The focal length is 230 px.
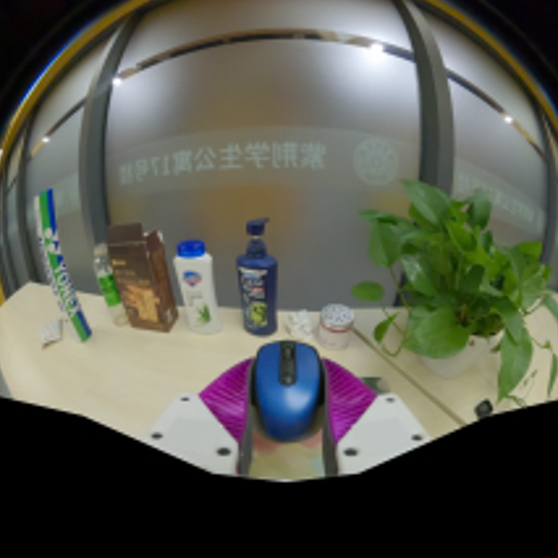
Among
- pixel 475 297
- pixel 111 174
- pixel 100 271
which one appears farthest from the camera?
pixel 111 174

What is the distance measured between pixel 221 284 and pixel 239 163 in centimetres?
34.4

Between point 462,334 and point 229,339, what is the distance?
17.05 inches

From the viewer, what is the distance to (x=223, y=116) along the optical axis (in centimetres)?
44.0

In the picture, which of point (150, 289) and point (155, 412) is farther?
point (150, 289)

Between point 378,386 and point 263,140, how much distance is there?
22.69 inches

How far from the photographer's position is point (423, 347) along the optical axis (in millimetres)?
214

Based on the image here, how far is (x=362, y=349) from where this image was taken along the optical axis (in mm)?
442

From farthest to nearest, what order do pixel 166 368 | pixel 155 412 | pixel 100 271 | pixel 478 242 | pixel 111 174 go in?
1. pixel 111 174
2. pixel 100 271
3. pixel 166 368
4. pixel 155 412
5. pixel 478 242

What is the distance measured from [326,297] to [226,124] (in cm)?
54.5

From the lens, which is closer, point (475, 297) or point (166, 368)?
point (475, 297)

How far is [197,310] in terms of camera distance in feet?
1.492

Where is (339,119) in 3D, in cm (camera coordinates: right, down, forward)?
(13.9, -37.6, 42.9)

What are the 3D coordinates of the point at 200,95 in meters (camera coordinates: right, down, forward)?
(-0.204, -0.459, 0.408)

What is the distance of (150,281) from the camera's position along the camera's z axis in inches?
16.35

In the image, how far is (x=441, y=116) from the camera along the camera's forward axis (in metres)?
0.316

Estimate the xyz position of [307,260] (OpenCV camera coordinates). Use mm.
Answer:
(77, -49, 612)

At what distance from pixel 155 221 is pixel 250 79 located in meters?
0.464

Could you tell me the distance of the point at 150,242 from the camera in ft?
1.307

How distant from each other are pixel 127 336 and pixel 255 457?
40.9cm

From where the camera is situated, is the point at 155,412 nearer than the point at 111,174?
Yes

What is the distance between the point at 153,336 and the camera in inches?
18.37

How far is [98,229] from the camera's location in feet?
1.797
